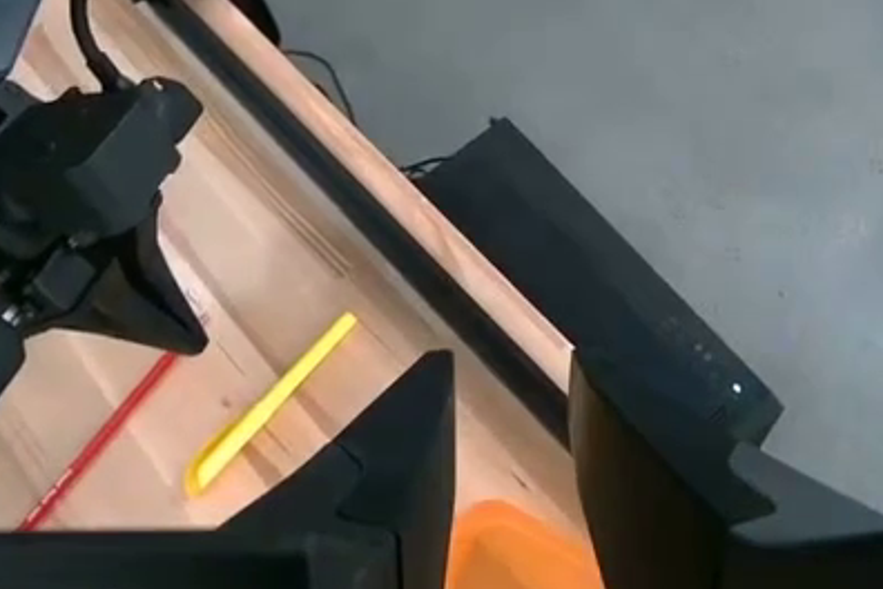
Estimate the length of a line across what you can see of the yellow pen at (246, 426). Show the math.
Physical size ≈ 13.9 cm
Edges: (185, 488), (355, 317)
Apparent size = √((355 - 185)² + (488 - 317)²) = 241 px
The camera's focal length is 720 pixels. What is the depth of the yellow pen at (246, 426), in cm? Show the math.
Distance from the camera = focal length · physical size / apparent size = 720 · 13.9 / 241 = 41.5 cm
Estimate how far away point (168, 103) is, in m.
0.327
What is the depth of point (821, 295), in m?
1.307
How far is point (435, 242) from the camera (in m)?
0.453
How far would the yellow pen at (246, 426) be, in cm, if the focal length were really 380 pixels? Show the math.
Distance from the camera = focal length · physical size / apparent size = 380 · 13.9 / 241 = 21.9 cm
